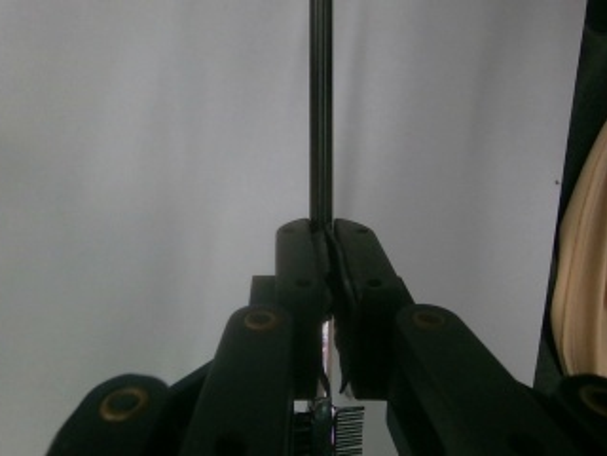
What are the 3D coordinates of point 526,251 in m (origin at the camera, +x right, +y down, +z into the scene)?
(0.104, 0.011, 0.197)

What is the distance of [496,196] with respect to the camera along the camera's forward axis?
0.657ft

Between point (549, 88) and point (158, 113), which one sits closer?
point (158, 113)

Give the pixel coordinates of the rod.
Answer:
[319, 114]

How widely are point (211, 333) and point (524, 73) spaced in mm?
201

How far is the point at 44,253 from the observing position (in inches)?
6.83

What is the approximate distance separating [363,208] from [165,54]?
0.397 feet

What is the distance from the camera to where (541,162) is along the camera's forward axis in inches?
8.11

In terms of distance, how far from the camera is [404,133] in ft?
0.662

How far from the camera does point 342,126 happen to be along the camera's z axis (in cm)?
19.9

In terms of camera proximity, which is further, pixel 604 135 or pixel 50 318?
pixel 604 135

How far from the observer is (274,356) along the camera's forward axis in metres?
0.062

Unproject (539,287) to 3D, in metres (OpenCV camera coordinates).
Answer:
(0.109, 0.028, 0.194)

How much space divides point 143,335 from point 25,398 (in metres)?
0.053

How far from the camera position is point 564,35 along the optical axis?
221 mm

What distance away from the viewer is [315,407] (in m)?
0.080

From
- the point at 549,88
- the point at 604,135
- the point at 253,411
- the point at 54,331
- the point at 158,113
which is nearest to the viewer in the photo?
the point at 253,411
